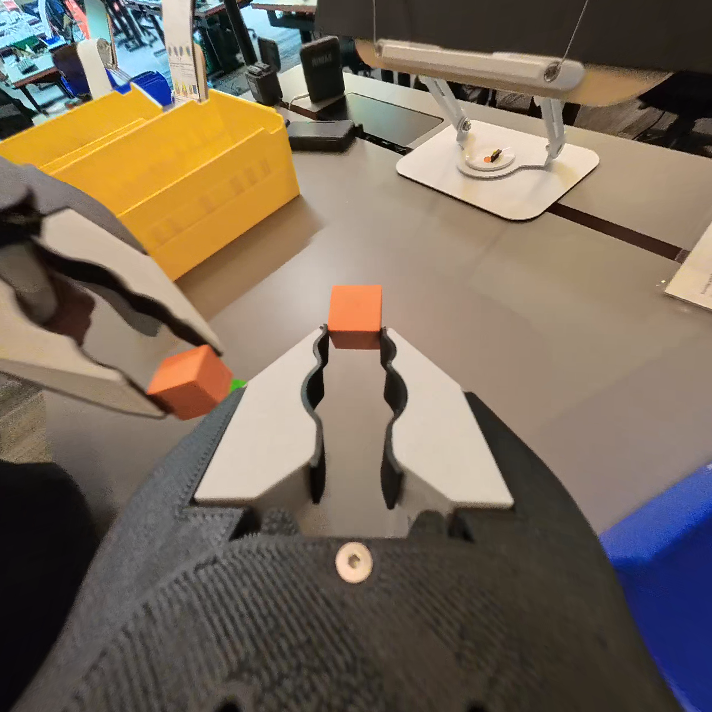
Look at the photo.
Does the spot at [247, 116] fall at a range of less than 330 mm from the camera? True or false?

false

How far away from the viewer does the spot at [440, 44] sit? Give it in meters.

approx. 0.284 m

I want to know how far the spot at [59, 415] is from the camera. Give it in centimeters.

approx. 32.6 cm

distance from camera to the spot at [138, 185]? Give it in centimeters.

approx. 47.6 cm

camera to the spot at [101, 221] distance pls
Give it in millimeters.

approx. 155 mm

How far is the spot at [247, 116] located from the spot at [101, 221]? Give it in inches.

approx. 15.7 in

